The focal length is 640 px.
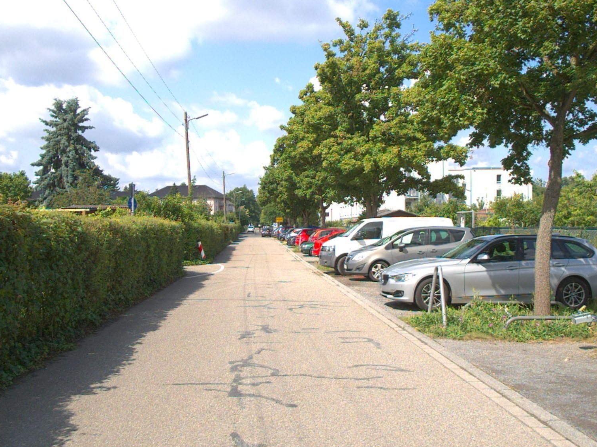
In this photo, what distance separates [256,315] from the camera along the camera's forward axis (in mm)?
11445

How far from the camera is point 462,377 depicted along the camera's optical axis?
671 centimetres

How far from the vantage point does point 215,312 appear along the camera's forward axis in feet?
38.4

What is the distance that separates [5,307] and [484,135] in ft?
31.0

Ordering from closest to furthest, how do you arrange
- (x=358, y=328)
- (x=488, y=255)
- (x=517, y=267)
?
1. (x=358, y=328)
2. (x=517, y=267)
3. (x=488, y=255)

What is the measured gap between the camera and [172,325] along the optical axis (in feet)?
33.2

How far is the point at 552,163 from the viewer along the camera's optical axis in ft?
33.8

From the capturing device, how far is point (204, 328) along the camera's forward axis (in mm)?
9838

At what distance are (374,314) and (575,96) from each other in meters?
4.82

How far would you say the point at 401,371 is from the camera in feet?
23.3

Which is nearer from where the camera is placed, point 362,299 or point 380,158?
point 362,299

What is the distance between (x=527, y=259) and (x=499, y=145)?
2.39 m

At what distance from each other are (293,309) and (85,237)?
4713mm

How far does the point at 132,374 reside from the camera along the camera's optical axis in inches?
261

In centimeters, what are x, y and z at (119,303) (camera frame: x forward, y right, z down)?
(1175, -334, 142)

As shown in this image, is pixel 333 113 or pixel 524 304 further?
pixel 333 113

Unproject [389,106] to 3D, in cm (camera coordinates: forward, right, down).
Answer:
(2658, 376, -462)

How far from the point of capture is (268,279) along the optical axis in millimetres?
19978

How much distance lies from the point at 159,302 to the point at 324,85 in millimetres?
12473

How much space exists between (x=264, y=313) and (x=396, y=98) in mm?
13369

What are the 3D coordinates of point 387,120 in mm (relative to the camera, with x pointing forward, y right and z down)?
(24211, 3330, -3706)

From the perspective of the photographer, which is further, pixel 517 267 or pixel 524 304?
pixel 517 267

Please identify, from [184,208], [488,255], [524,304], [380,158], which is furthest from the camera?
[184,208]
